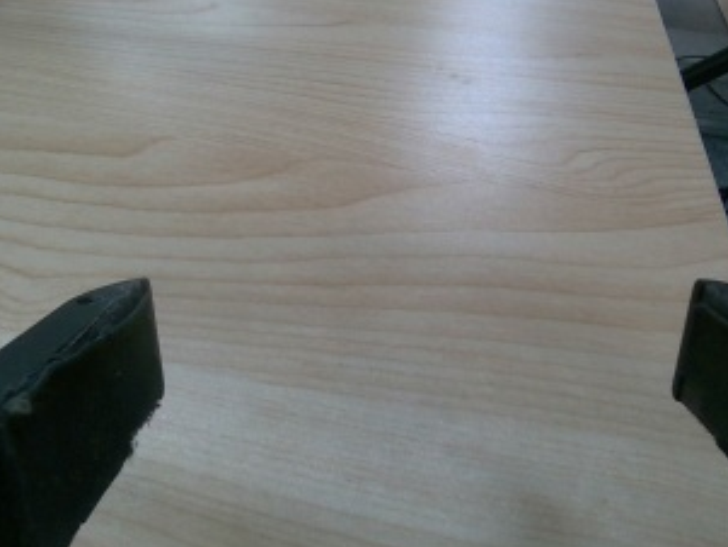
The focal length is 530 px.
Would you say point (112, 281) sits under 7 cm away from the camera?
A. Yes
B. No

B

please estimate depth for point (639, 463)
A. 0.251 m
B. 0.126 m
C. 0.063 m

B

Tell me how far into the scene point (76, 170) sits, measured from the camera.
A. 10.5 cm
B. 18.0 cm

B

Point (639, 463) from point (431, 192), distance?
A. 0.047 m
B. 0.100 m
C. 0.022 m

B

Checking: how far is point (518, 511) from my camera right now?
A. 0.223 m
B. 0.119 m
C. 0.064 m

B

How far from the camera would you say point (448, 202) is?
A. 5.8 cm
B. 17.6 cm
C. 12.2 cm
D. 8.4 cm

B

